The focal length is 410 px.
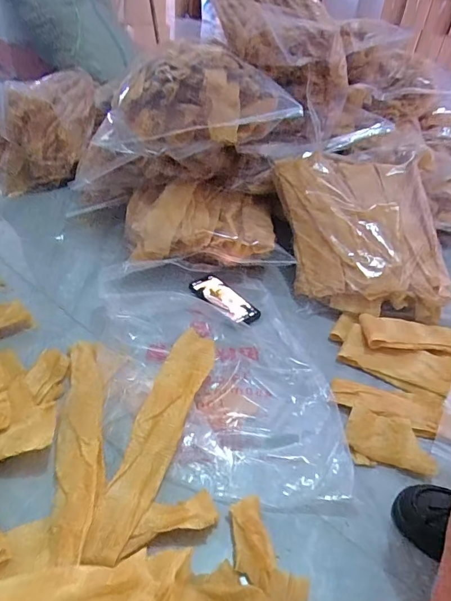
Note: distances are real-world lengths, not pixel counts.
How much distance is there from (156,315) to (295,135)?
57.1 cm

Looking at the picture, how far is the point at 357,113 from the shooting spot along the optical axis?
111.0 cm

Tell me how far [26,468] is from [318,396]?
465mm

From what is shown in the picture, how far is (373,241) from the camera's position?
0.866m

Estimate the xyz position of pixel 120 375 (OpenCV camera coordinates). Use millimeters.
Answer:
(-179, 128, 703)

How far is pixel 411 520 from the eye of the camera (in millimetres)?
563

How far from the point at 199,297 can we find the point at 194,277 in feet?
0.162

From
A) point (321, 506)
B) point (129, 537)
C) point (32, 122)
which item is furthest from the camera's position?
point (32, 122)

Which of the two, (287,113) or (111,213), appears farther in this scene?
(111,213)

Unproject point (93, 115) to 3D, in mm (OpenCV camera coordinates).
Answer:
(-433, -607, 1355)

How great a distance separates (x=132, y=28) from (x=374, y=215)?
1.947 metres

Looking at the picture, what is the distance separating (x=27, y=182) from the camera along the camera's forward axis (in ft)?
3.895

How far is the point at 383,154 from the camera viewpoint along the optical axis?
3.348 ft

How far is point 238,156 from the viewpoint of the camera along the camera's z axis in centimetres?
99.5

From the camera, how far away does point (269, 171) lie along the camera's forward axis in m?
1.040

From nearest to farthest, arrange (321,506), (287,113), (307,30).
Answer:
(321,506) → (287,113) → (307,30)

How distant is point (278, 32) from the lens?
32.04 inches

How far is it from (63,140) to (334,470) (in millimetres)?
1081

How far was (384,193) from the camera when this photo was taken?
0.946 meters

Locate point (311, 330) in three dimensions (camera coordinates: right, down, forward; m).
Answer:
(0.180, 0.063, 0.858)

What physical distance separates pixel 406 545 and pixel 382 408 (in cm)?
20.9

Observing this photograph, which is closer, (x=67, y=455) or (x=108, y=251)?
(x=67, y=455)
